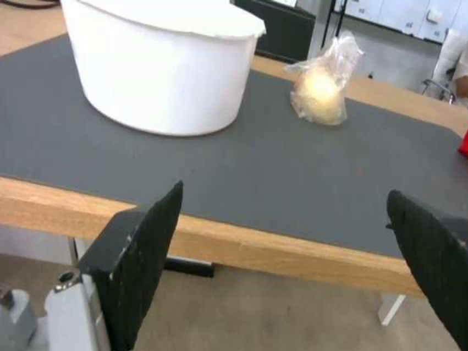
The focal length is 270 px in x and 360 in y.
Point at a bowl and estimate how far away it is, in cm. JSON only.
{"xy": [159, 71], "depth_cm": 24.9}
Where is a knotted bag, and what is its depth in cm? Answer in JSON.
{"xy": [320, 91], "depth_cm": 40.4}
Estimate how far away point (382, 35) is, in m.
2.859
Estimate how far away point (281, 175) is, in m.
0.300
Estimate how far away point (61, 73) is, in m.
0.333
